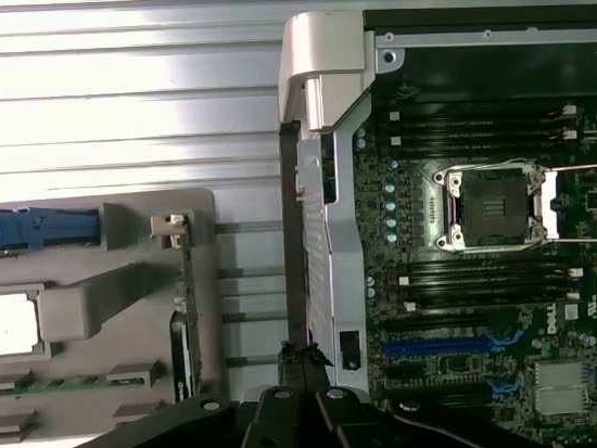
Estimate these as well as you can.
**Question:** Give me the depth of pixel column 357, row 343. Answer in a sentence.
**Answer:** Pixel column 357, row 343 sits about 21.4 centimeters away.

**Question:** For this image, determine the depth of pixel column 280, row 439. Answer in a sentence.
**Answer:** Its depth is about 8.3 centimeters.

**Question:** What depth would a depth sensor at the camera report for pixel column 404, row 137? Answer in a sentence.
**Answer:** Its depth is about 36.0 centimeters.

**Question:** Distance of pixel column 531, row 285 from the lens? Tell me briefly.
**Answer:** Approximately 37.3 centimeters.

